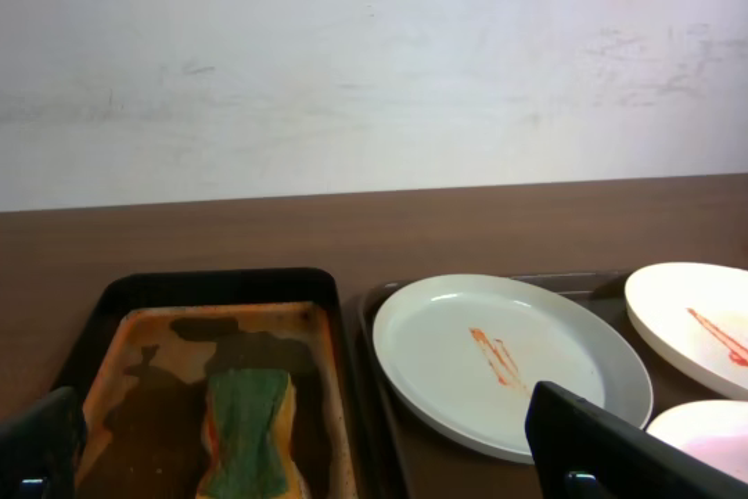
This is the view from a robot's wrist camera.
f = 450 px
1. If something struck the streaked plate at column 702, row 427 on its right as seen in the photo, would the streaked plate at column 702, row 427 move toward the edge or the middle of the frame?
The middle
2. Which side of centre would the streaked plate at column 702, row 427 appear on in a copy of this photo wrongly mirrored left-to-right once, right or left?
Left
